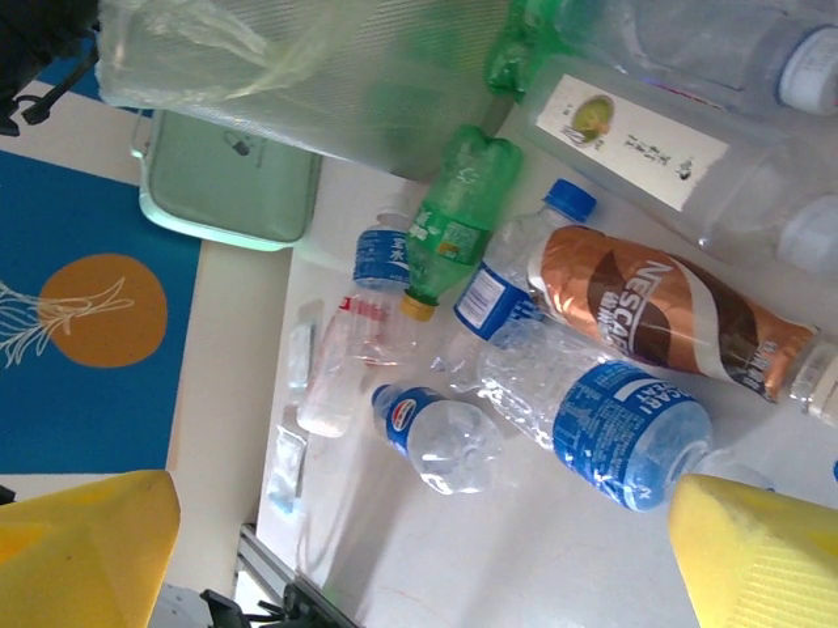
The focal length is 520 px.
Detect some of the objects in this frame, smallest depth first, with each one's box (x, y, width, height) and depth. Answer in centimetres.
1. clear plastic bottle: [524, 56, 314, 219]; 21.3 cm
2. clear plastic bottle: [555, 0, 283, 118]; 22.5 cm
3. clear plastic bottle: [481, 319, 286, 193]; 23.1 cm
4. clear plastic bottle: [433, 179, 163, 213]; 33.1 cm
5. clear plastic bottle: [372, 382, 131, 113]; 35.2 cm
6. green plastic bottle: [484, 0, 87, 102]; 35.4 cm
7. green plastic bottle: [402, 126, 120, 196]; 39.1 cm
8. clear plastic bottle: [297, 212, 121, 226]; 48.3 cm
9. light green lunch box: [132, 111, 189, 140]; 68.0 cm
10. blue picture: [0, 152, 199, 322]; 71.4 cm

